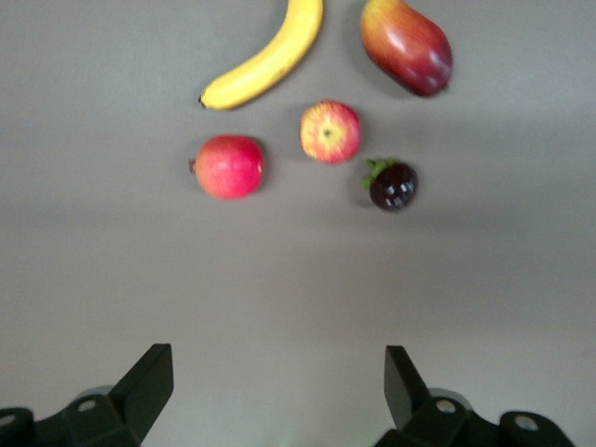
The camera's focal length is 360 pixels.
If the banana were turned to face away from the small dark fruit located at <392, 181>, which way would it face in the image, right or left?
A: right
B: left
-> B
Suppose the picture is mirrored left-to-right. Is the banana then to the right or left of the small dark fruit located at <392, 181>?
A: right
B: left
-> A
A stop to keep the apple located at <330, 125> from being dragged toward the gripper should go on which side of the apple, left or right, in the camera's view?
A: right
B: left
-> B
